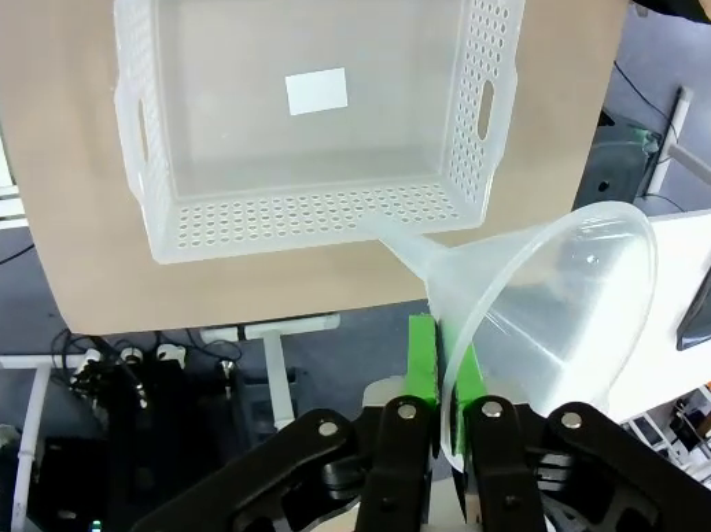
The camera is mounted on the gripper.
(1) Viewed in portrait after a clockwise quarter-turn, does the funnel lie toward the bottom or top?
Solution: bottom
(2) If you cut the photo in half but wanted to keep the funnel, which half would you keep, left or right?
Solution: right
